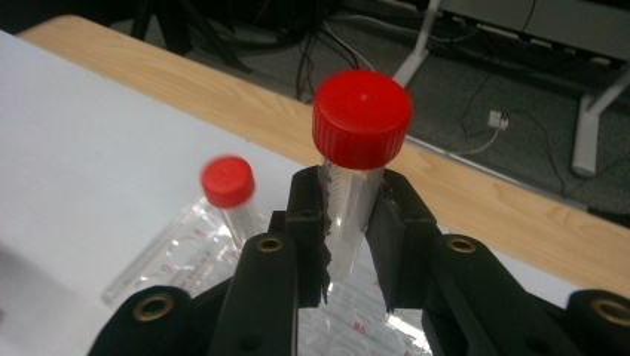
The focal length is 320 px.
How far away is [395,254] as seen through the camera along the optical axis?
0.244 feet

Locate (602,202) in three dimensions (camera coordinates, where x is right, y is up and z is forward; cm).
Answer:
(97.5, -8.5, 108.5)

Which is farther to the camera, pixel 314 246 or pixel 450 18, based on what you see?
pixel 450 18

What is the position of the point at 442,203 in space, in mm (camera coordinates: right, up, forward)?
(121, -25, 306)

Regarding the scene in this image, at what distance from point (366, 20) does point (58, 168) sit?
5.866 ft

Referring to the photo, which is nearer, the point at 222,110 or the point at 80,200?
the point at 80,200

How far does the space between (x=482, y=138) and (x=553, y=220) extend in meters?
1.039

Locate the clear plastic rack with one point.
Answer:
(357,318)

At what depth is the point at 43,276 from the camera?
22.6cm

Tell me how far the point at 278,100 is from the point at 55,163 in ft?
0.750

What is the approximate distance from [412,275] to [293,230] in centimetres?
2.9

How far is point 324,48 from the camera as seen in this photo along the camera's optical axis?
1.574 metres

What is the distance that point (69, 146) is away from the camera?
301mm

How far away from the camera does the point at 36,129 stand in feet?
1.020

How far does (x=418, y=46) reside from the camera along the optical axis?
57.38 inches

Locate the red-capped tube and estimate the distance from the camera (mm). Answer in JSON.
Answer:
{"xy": [349, 215], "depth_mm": 82}

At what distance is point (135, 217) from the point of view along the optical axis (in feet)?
0.849

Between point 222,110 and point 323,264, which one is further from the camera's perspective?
point 222,110

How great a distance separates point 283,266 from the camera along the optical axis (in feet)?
0.206
